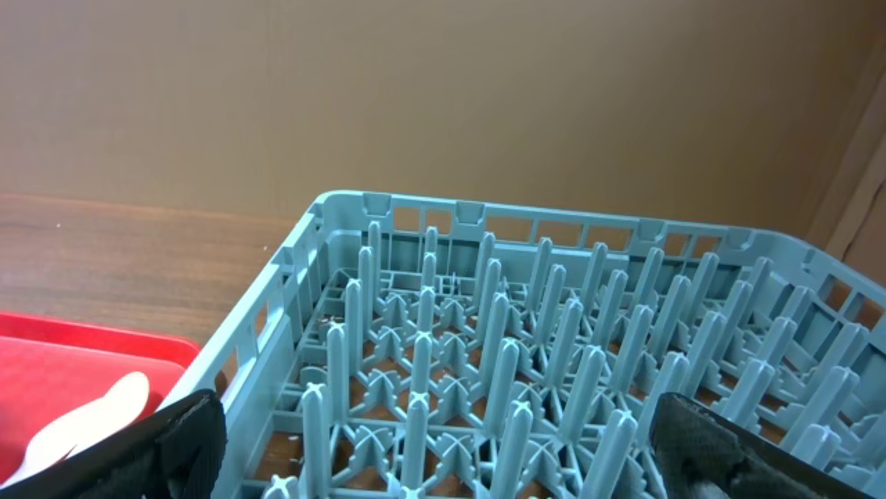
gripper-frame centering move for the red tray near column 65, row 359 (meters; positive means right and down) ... -0.29, 0.15
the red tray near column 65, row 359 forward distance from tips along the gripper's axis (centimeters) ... 20
